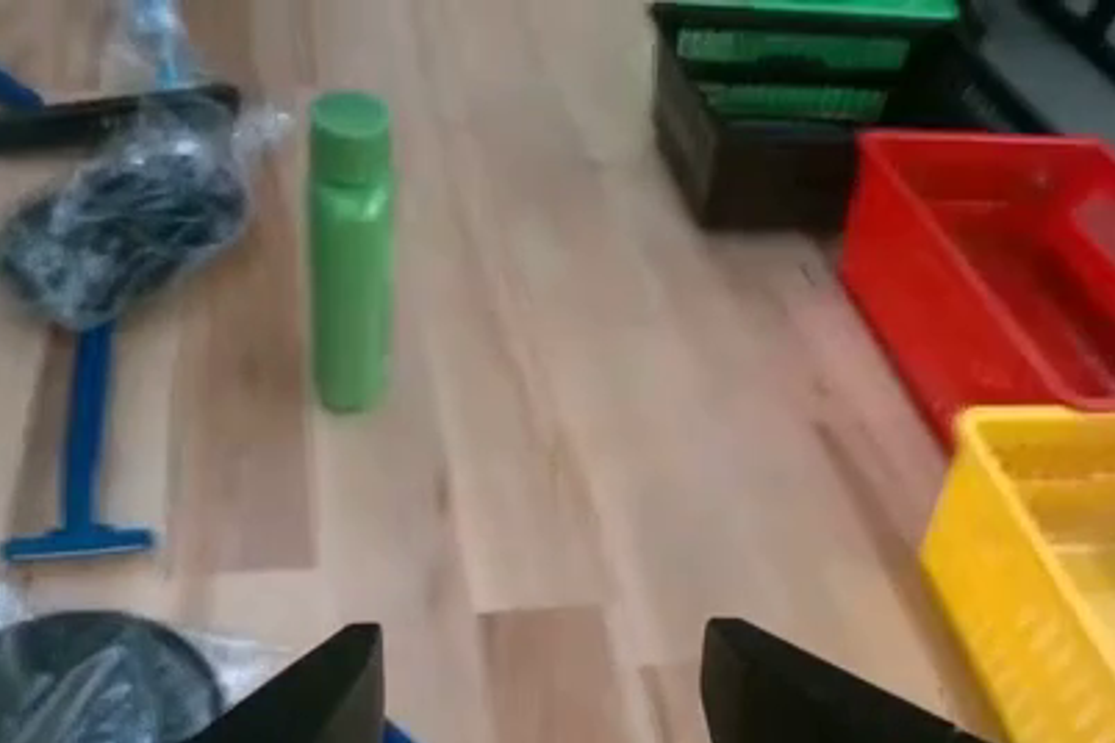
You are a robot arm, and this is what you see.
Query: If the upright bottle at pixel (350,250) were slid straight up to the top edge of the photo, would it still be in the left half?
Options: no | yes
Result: yes
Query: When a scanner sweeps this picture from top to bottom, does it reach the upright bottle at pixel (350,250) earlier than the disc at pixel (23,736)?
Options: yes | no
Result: yes
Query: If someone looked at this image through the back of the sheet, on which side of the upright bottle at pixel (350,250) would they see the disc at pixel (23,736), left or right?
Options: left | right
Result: right
